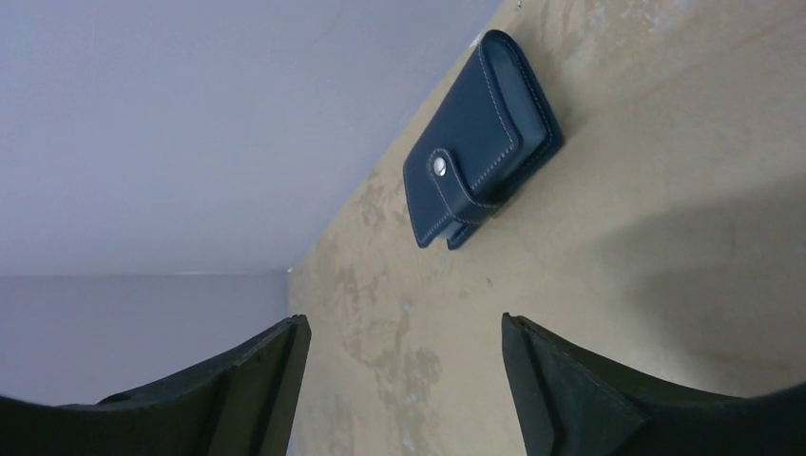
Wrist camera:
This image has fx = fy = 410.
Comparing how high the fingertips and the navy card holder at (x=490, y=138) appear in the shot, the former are lower.
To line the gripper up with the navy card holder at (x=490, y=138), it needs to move 4.0 centimeters to the right.
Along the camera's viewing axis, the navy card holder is 18.9 centimeters out.
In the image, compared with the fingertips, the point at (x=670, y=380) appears lower.
